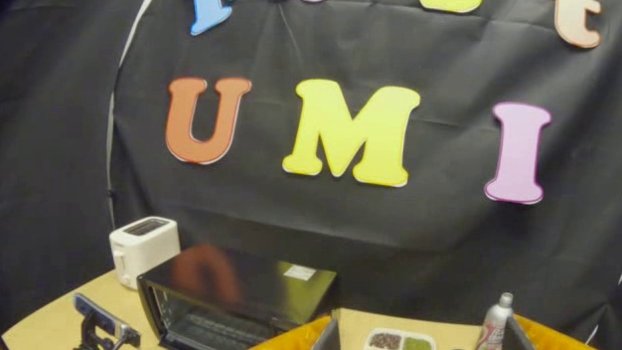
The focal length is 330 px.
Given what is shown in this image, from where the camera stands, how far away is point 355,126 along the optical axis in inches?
32.98

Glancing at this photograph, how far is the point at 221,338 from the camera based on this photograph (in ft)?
1.908

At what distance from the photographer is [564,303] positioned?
622 millimetres

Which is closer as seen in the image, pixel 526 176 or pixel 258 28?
pixel 526 176

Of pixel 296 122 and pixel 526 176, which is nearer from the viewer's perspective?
pixel 526 176

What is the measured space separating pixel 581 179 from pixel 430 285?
546 millimetres

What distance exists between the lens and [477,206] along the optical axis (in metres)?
0.724

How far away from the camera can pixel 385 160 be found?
817 mm

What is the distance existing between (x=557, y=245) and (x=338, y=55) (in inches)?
34.15

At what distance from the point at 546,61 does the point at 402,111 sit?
1.456 ft

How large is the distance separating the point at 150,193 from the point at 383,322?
93.7 centimetres

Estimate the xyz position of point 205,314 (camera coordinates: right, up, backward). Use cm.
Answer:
(-26.6, -33.4, -62.6)

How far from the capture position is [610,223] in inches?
21.97

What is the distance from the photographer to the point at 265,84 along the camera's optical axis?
914 millimetres

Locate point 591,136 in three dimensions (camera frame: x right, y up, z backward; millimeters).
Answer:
(727, 141, -594)

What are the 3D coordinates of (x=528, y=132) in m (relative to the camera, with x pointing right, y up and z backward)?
(0.536, 0.136, -0.659)

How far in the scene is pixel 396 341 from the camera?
600 mm

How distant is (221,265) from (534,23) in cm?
105.7

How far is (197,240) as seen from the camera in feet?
3.069

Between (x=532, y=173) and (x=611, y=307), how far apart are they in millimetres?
547
